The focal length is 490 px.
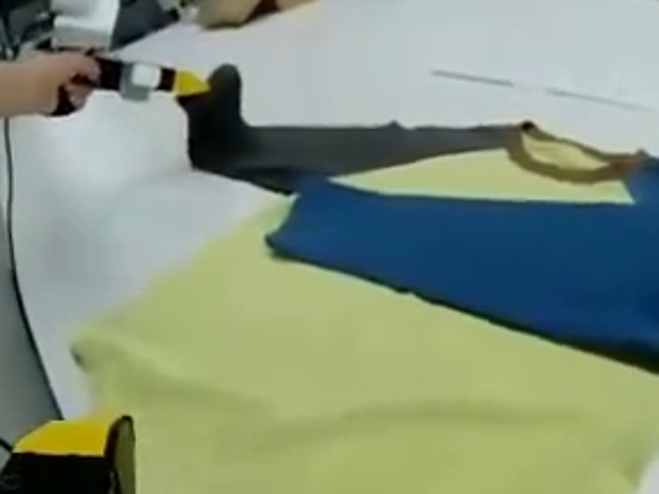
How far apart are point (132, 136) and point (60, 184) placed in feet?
0.46

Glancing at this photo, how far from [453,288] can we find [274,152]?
0.29 meters

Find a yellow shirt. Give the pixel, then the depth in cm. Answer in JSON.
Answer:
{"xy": [380, 405], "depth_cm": 25.1}

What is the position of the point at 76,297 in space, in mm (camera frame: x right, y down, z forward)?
(-233, 50, 404)

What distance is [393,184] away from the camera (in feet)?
1.36

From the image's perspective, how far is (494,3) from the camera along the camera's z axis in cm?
92.0

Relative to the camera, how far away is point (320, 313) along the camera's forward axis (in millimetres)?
317

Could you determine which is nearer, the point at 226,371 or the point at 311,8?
the point at 226,371

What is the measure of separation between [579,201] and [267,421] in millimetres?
269

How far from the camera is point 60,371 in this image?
33.2 cm

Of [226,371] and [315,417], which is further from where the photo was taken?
[226,371]

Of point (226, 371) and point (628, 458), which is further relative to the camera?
point (226, 371)

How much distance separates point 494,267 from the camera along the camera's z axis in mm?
304

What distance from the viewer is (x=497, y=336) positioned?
265 mm

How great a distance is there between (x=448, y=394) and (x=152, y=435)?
176mm

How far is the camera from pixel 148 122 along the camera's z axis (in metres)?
0.75

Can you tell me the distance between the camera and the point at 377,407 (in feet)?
0.82

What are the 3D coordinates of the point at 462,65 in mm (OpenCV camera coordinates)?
(183, -254, 630)
